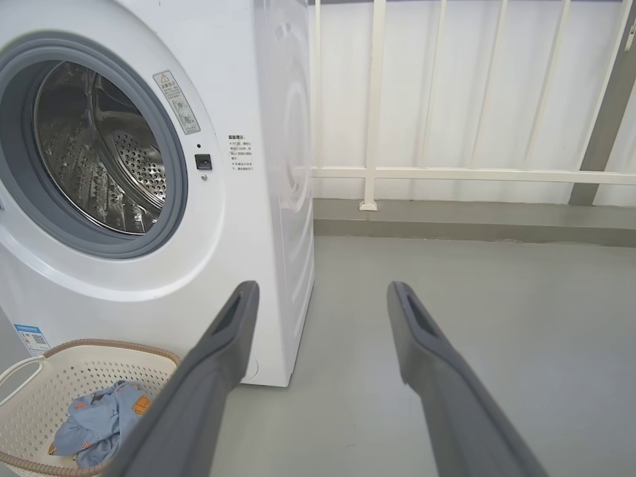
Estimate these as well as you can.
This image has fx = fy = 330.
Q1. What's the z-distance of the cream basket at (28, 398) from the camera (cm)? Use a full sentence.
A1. The cream basket at (28, 398) sits 51.8 cm from the camera.

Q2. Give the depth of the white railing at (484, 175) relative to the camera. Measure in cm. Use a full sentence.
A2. The white railing at (484, 175) is at a depth of 121.2 cm.

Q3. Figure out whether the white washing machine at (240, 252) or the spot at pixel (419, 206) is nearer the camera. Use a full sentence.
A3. Between the white washing machine at (240, 252) and the spot at pixel (419, 206), the nearer to the camera turns out to be the white washing machine at (240, 252).

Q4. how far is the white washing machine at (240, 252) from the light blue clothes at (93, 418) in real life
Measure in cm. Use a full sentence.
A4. The distance from the light blue clothes at (93, 418) to the white washing machine at (240, 252) is 32.8 cm.

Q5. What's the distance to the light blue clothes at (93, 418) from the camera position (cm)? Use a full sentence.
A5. In this image, the depth of the light blue clothes at (93, 418) is roughly 46.9 cm.

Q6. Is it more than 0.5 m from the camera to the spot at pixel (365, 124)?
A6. Yes

